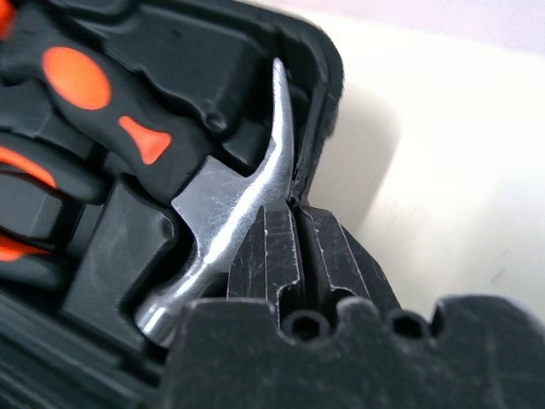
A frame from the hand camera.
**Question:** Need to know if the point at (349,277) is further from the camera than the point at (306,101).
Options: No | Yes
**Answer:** No

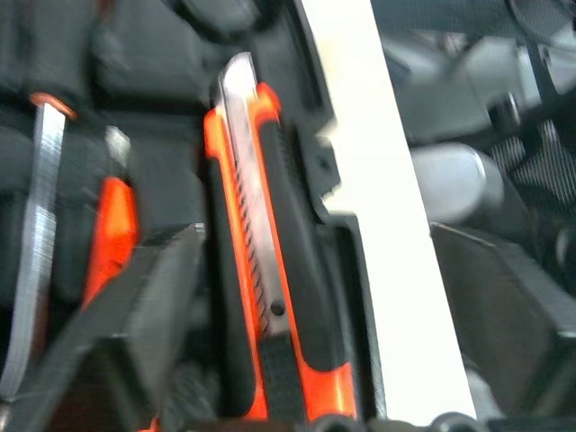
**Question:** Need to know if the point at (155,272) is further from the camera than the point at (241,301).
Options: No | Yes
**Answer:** No

